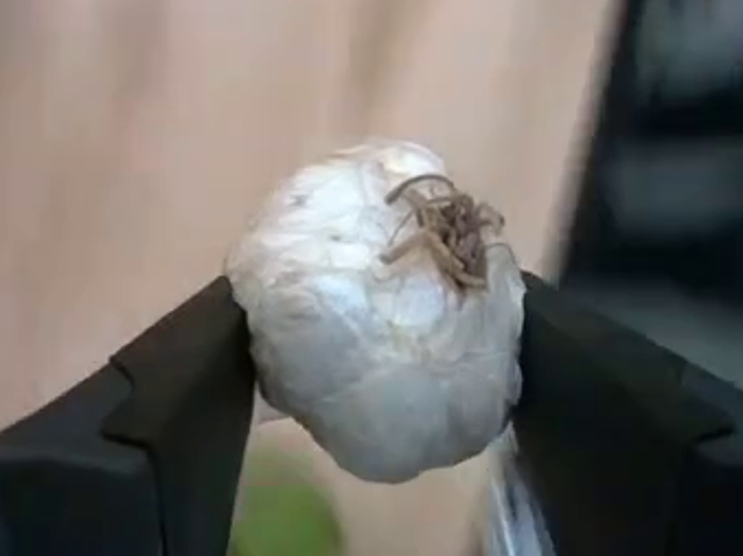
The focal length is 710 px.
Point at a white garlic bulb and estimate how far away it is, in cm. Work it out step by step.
Location: (378, 307)
Edge pixels: (330, 158), (436, 467)
Apparent size = sqrt((436 - 330)**2 + (467 - 158)**2) = 327 px
Actual size ~ 4.2 cm
Distance = focal length * actual size / apparent size = 710 * 4.2 / 327 = 9.1 cm
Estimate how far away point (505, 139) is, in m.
0.338
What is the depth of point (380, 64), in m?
0.312
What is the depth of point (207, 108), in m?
0.285
